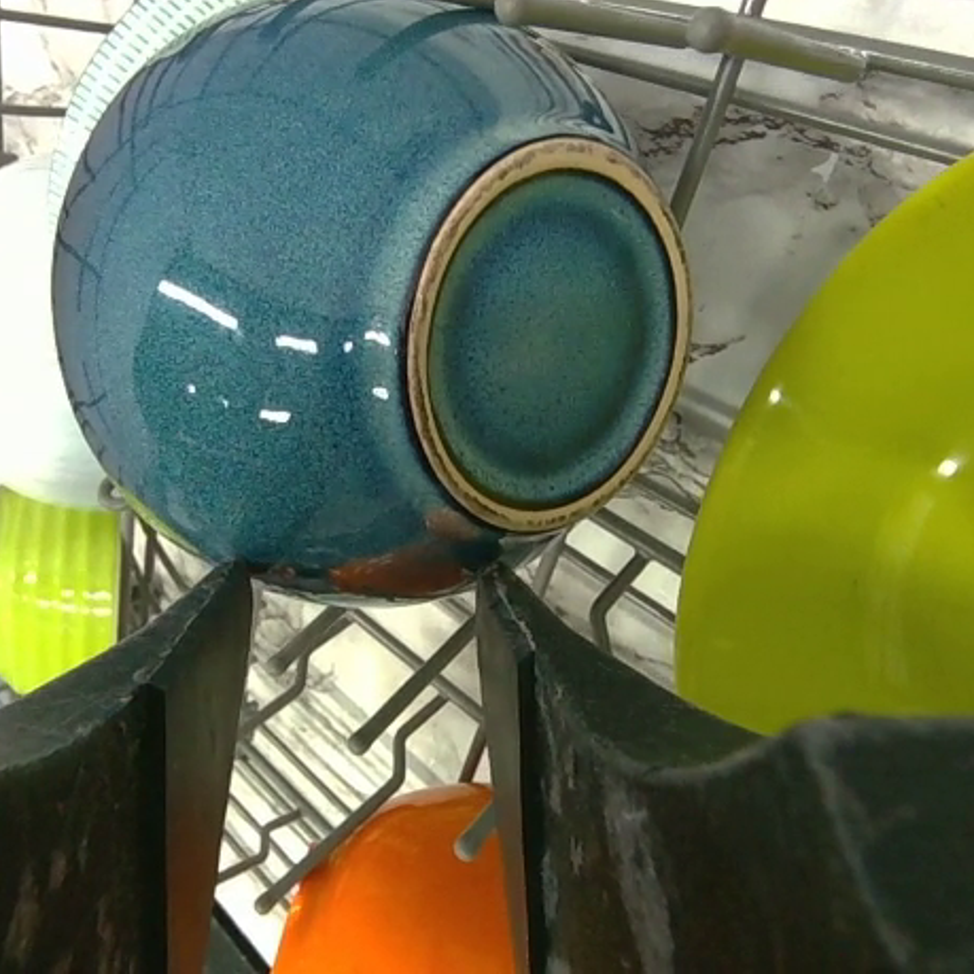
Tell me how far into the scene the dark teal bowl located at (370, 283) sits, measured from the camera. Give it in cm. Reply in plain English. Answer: 11.2 centimeters or so.
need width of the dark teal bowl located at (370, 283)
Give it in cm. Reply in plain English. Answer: I'd say 9.9 centimeters.
